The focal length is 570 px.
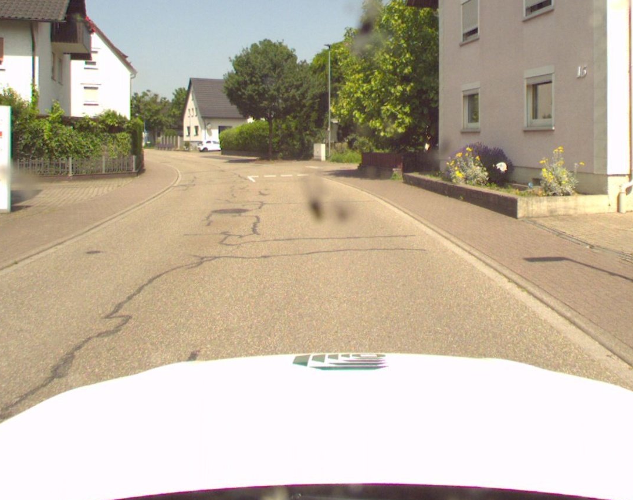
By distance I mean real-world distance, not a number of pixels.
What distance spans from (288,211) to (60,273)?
20.0ft

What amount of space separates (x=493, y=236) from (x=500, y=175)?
18.9ft

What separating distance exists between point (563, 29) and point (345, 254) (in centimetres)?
764

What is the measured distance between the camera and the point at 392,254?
25.6 feet

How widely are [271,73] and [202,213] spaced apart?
79.9 feet

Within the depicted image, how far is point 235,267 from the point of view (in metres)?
7.30

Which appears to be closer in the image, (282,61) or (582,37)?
(582,37)

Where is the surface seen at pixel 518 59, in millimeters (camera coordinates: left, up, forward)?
(-5031, 4608, 13311)

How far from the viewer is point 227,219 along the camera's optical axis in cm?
1160

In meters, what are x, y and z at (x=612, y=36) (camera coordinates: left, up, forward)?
(-5.70, 4.00, 10.20)

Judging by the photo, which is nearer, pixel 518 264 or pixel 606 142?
pixel 518 264

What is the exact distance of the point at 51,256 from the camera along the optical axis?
8.36 meters

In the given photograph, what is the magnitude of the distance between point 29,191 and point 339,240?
1399 centimetres

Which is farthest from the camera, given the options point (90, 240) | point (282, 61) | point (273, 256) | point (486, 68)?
point (282, 61)

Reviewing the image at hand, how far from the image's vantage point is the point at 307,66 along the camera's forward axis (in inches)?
1511

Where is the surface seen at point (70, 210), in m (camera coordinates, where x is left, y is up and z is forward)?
(5.61, 0.93, 13.26)

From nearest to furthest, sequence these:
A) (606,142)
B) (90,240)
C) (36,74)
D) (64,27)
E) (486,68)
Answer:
1. (90,240)
2. (606,142)
3. (486,68)
4. (36,74)
5. (64,27)

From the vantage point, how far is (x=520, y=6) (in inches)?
514

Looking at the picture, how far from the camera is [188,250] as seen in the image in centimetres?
846

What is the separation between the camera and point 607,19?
33.2 ft

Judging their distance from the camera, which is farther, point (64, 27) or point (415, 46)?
point (64, 27)

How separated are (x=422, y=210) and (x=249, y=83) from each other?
2608cm

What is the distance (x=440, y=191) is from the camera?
584 inches
